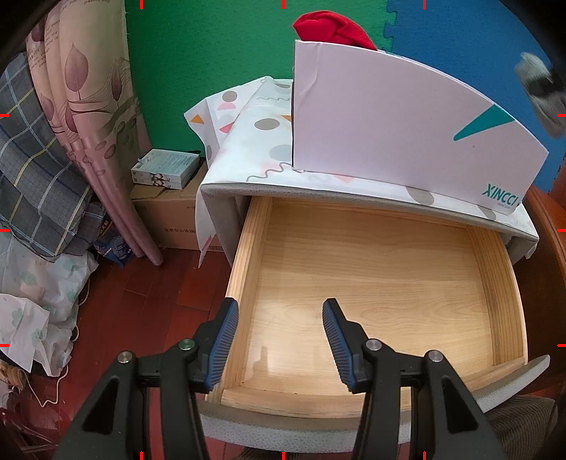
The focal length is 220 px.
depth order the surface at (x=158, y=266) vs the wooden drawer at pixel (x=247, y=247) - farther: surface at (x=158, y=266)
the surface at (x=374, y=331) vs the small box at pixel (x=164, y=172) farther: small box at pixel (x=164, y=172)
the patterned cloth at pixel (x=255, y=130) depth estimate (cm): 23
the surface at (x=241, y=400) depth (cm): 14
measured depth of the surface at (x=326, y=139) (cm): 16
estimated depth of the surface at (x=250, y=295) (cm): 23
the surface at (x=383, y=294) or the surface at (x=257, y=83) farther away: surface at (x=257, y=83)
